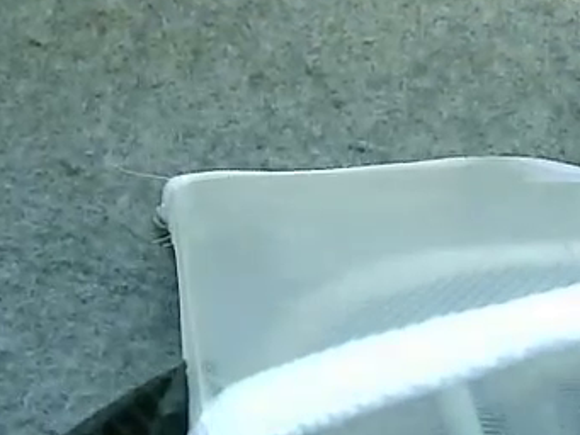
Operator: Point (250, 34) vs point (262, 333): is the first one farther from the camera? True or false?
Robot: True.
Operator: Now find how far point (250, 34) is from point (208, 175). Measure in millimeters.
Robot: Around 59 mm, point to point.
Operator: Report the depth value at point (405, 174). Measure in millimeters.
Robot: The depth is 292 mm.
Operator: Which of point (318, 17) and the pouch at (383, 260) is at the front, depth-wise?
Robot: The pouch at (383, 260), by the look of it.
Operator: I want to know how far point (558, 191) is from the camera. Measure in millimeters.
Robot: Point (558, 191) sits about 295 mm away.
